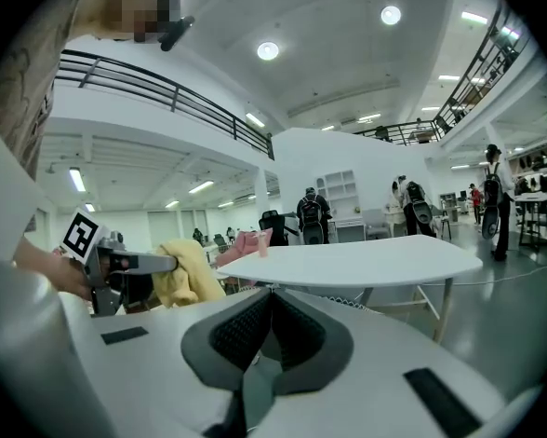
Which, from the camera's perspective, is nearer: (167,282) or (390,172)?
(167,282)

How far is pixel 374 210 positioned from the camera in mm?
2944

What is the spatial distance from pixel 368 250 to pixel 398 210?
2.85 metres

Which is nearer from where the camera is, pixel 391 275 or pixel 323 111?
pixel 391 275

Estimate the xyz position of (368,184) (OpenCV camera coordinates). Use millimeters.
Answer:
(2295, -814, 2958)

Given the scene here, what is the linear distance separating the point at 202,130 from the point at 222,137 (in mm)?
458

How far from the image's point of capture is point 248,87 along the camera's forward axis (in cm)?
344.7

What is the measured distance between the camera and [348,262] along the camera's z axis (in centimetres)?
57.1

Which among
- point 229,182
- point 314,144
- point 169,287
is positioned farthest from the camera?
point 229,182

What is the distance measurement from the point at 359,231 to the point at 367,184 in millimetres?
1198

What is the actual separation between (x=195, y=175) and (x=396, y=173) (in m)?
5.16

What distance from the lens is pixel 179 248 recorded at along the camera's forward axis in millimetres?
208

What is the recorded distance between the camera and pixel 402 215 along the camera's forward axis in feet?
7.71

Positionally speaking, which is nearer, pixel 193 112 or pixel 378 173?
pixel 193 112

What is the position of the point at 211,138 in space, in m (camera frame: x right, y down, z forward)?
(-1.112, -1.447, 2.201)

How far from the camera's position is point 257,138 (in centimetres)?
377.3

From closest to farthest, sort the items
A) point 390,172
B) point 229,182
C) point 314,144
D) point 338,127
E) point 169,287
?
point 169,287
point 390,172
point 314,144
point 229,182
point 338,127

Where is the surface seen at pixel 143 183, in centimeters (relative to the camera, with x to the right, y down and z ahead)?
(-372.0, -102.0, 311.2)

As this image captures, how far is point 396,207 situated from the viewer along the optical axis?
2592 millimetres

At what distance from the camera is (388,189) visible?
2800 mm

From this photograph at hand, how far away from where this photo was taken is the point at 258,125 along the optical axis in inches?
222.30

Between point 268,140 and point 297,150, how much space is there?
1.16 m

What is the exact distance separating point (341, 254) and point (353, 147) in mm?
3463
